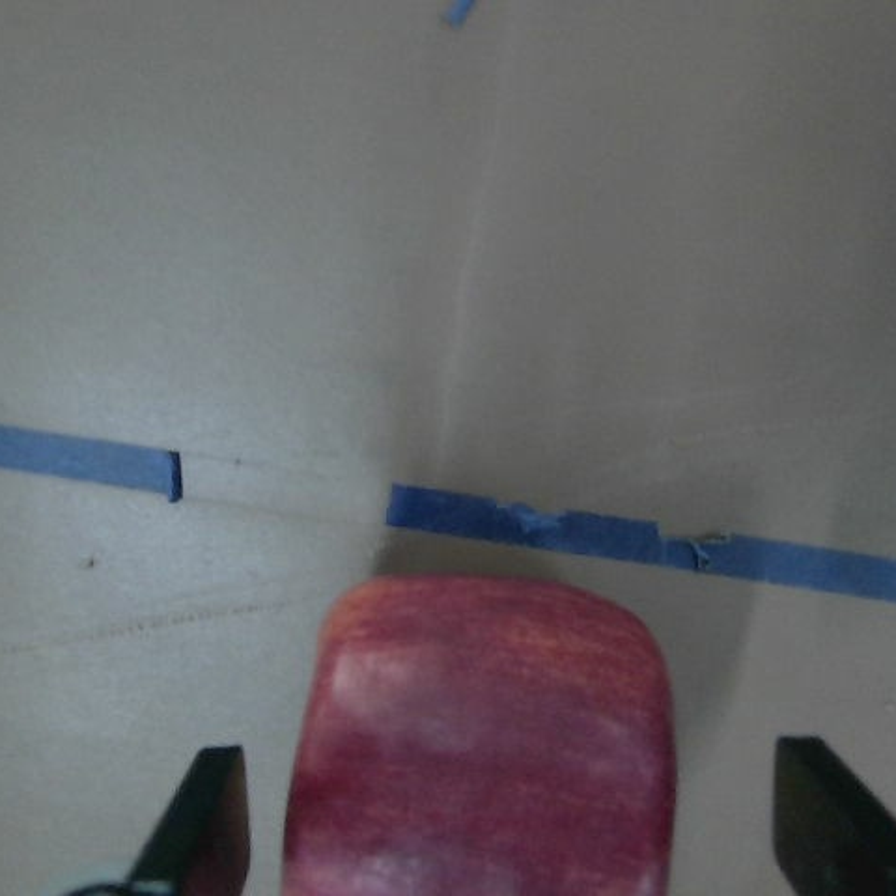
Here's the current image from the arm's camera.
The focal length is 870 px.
What's the distance from my viewpoint to the red apple? I need it in cm. No need to be exact.
14 centimeters
Shift needed to aim at the red apple, excluding any forward motion? I need it in cm. No need to be exact.
left: 0 centimeters, up: 1 centimeter
